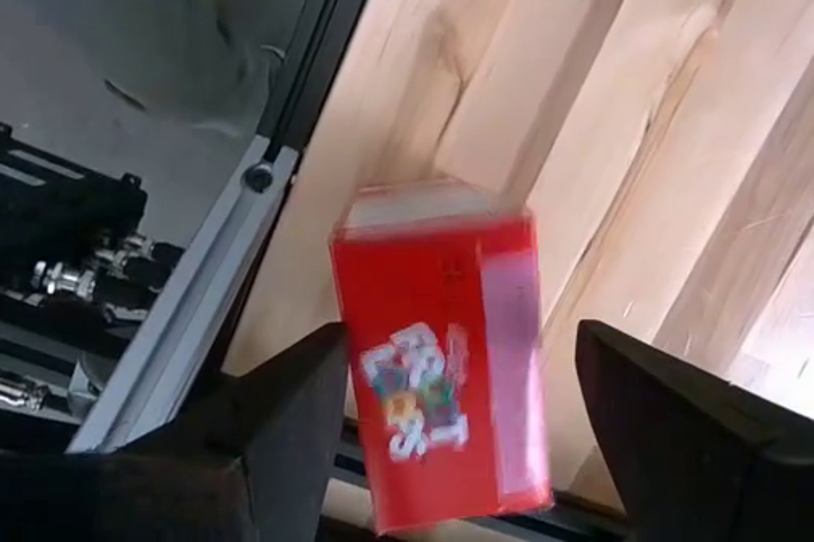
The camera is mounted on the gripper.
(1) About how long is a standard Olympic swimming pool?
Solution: A standard Olympic swimming pool is 50 metres long.
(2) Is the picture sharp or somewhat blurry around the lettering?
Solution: Somewhat blurry
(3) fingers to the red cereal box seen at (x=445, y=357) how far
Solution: 0.6 centimeters
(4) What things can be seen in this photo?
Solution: A red box with a pink panel, dark gripper fingers, a wooden surface, a metal rail and some black equipment with metal connectors.
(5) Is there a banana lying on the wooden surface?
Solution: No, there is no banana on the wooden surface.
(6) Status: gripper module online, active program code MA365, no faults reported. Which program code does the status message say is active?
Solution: MA365
